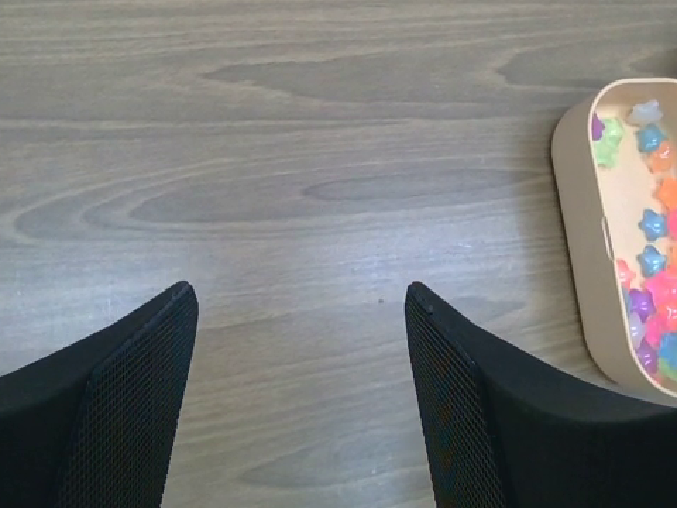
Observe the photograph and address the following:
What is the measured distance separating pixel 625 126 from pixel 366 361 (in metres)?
0.24

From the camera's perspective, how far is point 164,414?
12.0 centimetres

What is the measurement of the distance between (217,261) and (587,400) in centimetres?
24.6

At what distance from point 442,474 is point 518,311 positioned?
0.832 ft

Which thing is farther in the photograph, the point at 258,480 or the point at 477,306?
the point at 477,306

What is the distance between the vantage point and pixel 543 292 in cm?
34.9

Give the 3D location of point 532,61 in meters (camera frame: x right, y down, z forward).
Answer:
(0.131, -0.130, 0.368)

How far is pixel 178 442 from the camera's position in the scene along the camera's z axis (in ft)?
0.93

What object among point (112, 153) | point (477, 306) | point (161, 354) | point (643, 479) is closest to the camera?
point (643, 479)

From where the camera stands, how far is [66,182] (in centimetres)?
28.3

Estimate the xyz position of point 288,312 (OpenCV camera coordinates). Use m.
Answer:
(-0.028, 0.032, 0.306)

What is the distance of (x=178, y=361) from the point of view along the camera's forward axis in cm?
13.0

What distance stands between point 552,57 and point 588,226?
12.5 cm

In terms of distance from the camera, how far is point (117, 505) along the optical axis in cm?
9.4

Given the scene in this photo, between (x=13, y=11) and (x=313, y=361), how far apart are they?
0.25 metres

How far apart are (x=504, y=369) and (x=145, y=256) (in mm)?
239

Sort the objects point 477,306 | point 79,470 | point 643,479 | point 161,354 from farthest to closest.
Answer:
point 477,306 → point 161,354 → point 79,470 → point 643,479

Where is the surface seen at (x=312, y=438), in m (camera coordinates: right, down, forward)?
(-0.014, 0.099, 0.302)

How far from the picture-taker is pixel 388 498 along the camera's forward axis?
30.9 centimetres

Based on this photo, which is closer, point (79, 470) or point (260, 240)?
point (79, 470)

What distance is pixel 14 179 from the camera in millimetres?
277

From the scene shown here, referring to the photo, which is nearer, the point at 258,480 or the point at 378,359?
the point at 258,480

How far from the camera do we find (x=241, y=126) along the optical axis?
311mm
